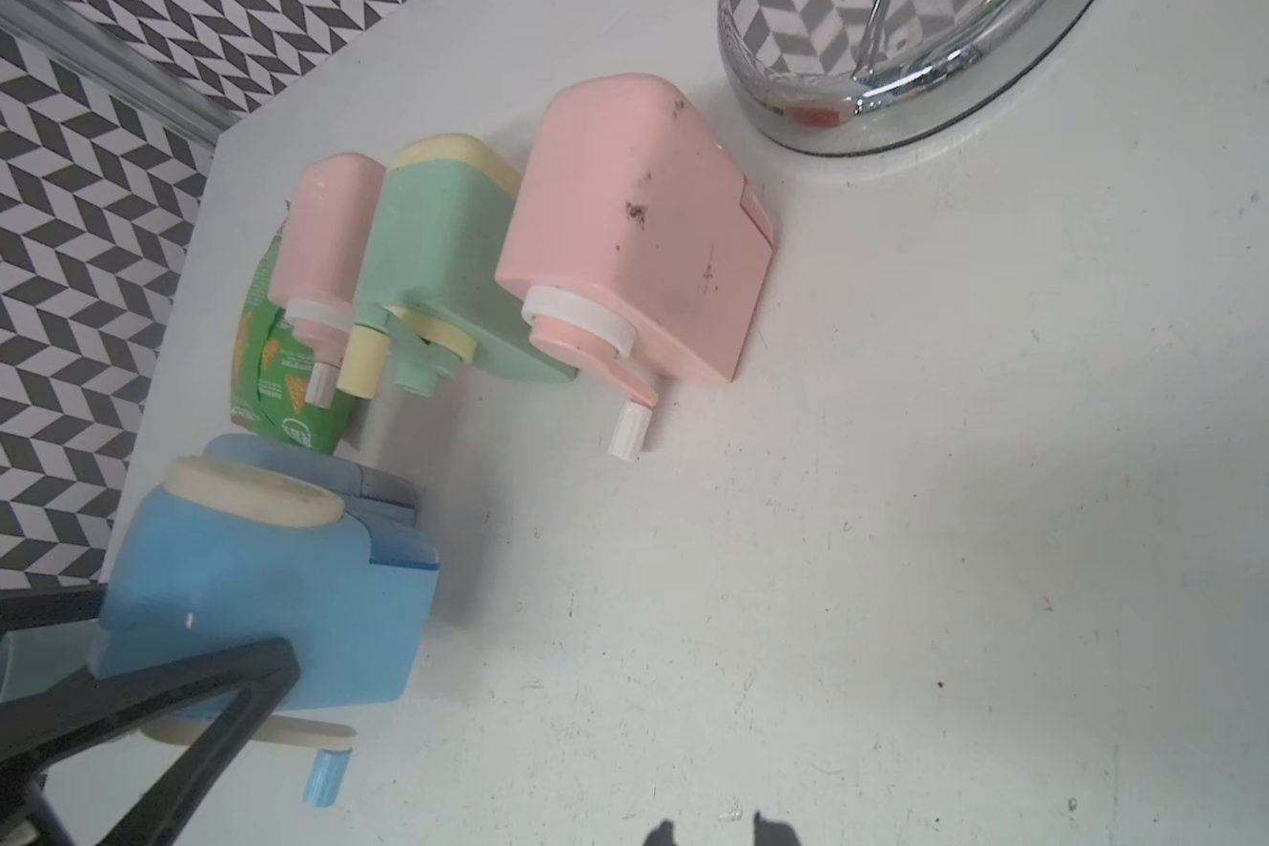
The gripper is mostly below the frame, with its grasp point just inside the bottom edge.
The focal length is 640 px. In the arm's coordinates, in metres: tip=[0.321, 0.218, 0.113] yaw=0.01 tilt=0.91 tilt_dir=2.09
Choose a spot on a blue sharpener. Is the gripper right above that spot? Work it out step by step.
Blue sharpener: pixel (273, 581)
Going straight down, the gripper lands at: (877, 771)
Error right in the picture ~ -0.165 m
Error up in the picture ~ 0.050 m
Picture right, in the arm's axes = (cos(yaw), sin(yaw)) = (cos(0.01), sin(0.01)) = (1.000, 0.010)
Picture up, in the arm's axes = (-sin(yaw), cos(yaw)) = (-0.010, 1.000)
Move = error right * picture right + error up * picture up = -0.165 * (1.000, 0.010) + 0.050 * (-0.010, 1.000) = (-0.166, 0.048) m
New position = tip + move = (0.321, 0.218) + (-0.166, 0.048) = (0.155, 0.266) m
Length of the move = sqrt((-0.166)**2 + 0.048**2) = 0.173 m
Lined up (within 0.02 m)? 0.173 >= 0.02, so no
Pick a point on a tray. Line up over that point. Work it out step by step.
Tray: pixel (391, 535)
Going straight down, the gripper lands at: (877, 771)
Error right in the picture ~ -0.162 m
Error up in the picture ~ 0.071 m
Picture right, in the arm's axes = (cos(yaw), sin(yaw)) = (cos(0.01), sin(0.01)) = (1.000, 0.010)
Picture up, in the arm's axes = (-sin(yaw), cos(yaw)) = (-0.010, 1.000)
Move = error right * picture right + error up * picture up = -0.162 * (1.000, 0.010) + 0.071 * (-0.010, 1.000) = (-0.163, 0.069) m
New position = tip + move = (0.321, 0.218) + (-0.163, 0.069) = (0.158, 0.287) m
Length of the move = sqrt((-0.163)**2 + 0.069**2) = 0.177 m
Already lined up (within 0.02 m)? 0.177 >= 0.02, so no
